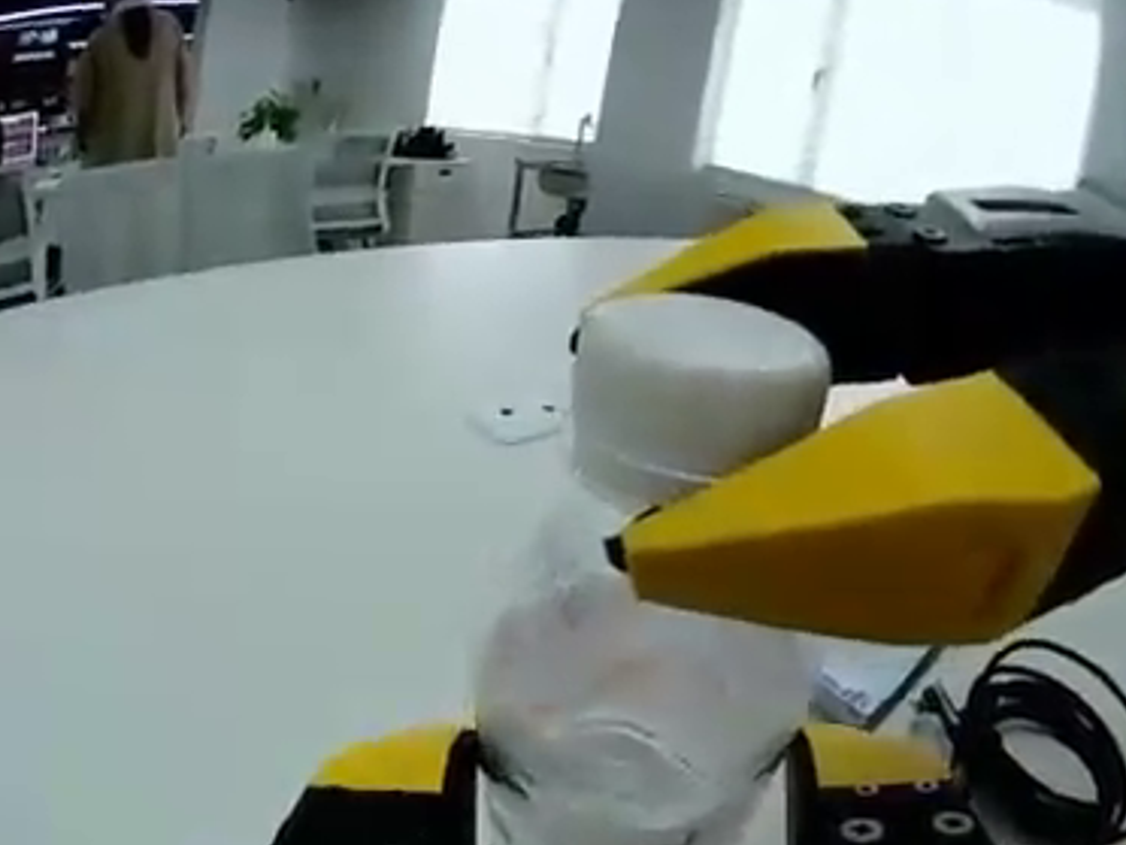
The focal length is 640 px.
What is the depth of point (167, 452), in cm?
32.3
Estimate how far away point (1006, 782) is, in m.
0.196
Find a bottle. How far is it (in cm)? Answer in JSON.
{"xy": [637, 722], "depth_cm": 8.3}
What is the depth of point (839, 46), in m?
2.285
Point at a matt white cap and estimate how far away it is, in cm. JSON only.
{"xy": [691, 383], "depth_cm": 6.9}
